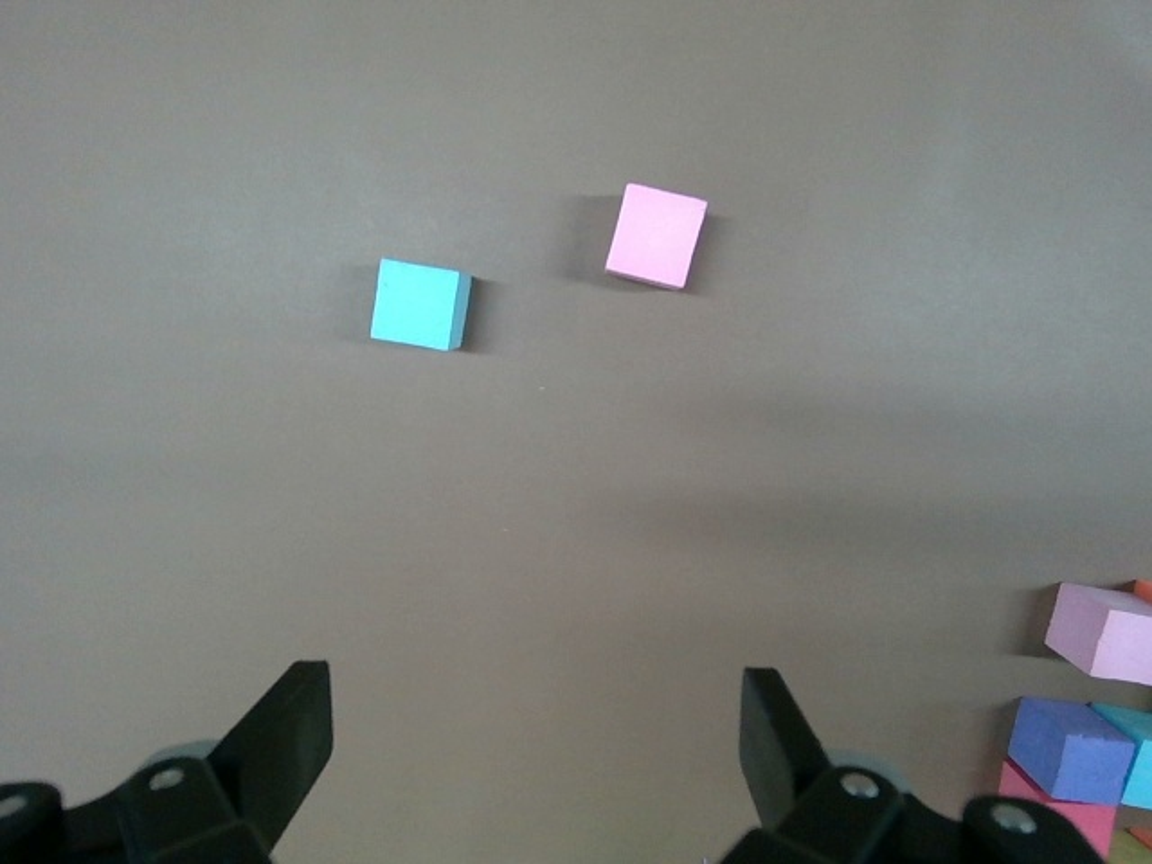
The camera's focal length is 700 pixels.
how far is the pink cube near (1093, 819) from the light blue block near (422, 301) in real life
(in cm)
70 cm.
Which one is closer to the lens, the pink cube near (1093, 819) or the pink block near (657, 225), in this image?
The pink block.
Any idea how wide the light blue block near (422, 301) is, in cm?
7 cm.
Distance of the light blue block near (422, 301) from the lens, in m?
0.51 m.
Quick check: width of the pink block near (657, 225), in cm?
6 cm.
